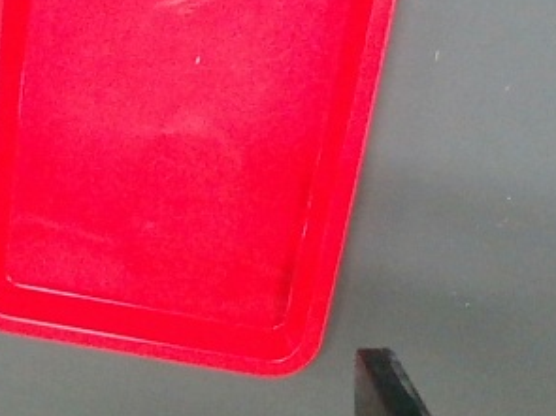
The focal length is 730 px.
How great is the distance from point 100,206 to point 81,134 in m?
0.06

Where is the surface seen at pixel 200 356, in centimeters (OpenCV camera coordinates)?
(-5.8, 10.9, 55.1)

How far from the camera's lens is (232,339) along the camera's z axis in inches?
22.09

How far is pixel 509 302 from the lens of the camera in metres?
0.57

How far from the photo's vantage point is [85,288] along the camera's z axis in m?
0.56

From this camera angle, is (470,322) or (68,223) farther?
(470,322)

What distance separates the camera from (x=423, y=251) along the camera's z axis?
55.6 cm

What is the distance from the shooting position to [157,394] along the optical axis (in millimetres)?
589

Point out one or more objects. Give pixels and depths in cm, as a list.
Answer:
- red tray (8,40): 47.2 cm

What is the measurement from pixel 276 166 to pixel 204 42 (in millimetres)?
103

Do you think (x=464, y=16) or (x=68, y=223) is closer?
(x=464, y=16)

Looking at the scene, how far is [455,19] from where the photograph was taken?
499mm

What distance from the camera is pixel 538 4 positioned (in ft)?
1.64

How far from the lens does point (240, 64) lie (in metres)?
0.50

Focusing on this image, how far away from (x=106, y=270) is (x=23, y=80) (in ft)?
0.51

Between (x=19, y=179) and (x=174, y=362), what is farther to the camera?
(x=174, y=362)

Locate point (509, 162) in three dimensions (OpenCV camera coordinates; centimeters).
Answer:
(16.2, -3.3, 53.6)

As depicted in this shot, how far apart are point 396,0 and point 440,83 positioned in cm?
6.5
